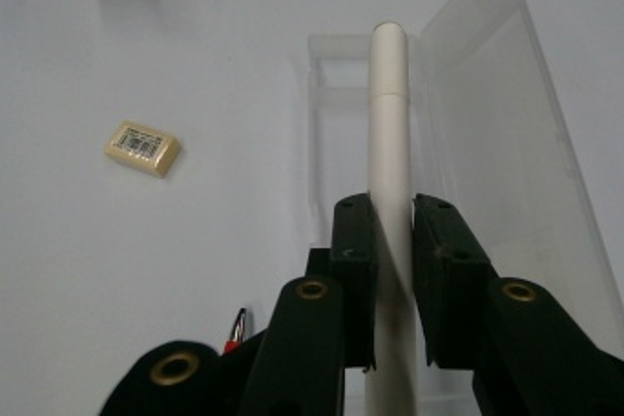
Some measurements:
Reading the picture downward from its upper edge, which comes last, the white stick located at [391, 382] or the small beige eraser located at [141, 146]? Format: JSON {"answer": "the white stick"}
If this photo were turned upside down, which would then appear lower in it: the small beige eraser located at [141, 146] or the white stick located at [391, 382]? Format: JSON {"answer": "the small beige eraser"}
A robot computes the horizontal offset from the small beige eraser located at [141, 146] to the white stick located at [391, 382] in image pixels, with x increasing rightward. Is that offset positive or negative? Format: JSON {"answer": "positive"}
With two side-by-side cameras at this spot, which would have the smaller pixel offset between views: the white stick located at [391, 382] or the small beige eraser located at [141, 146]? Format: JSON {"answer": "the small beige eraser"}
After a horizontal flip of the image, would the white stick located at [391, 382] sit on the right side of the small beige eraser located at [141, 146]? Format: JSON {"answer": "no"}
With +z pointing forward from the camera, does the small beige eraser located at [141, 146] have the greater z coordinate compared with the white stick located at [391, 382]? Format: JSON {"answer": "yes"}
